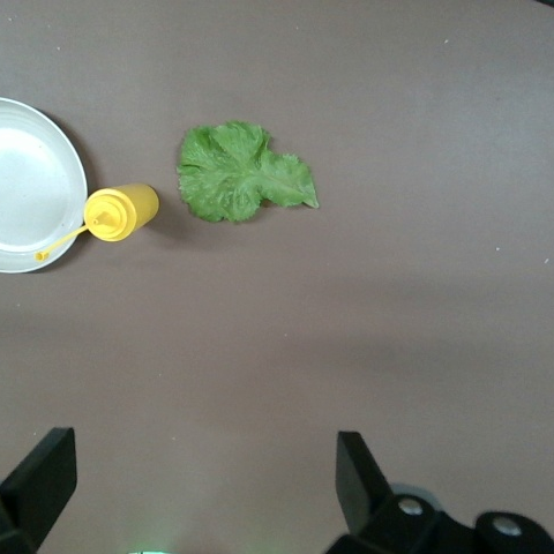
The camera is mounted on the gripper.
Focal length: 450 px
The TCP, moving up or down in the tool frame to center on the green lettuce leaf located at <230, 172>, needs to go 5.5 inches up.
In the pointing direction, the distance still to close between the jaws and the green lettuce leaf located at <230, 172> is 14.6 inches.
